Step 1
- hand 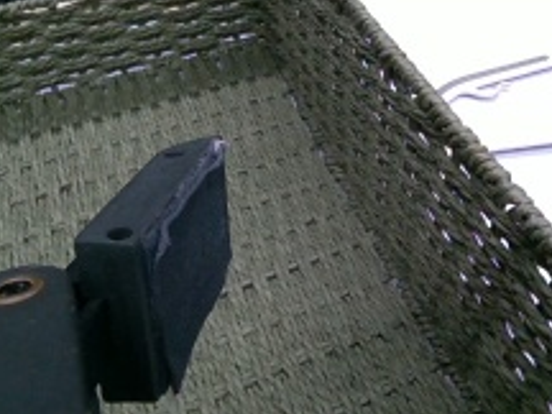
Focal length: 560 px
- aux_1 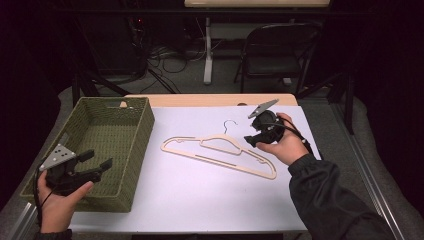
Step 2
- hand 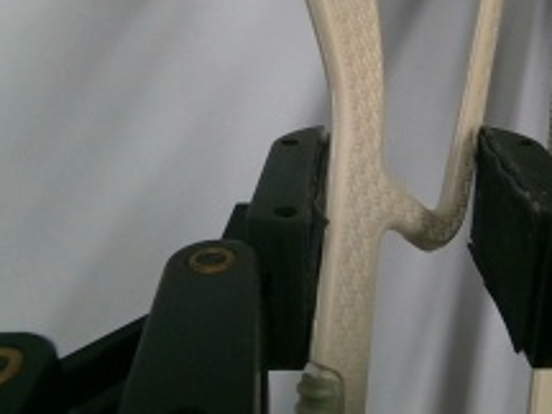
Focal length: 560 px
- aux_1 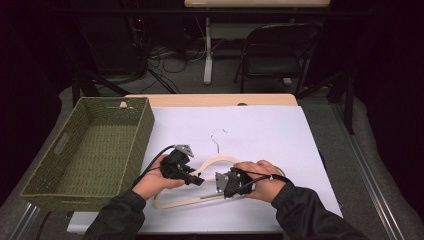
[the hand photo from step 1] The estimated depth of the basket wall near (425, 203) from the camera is 21 centimetres.
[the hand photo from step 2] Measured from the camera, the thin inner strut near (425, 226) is 9 centimetres away.
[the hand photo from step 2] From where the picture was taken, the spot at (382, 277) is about 15 centimetres away.
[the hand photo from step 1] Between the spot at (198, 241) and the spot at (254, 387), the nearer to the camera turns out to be the spot at (198, 241).
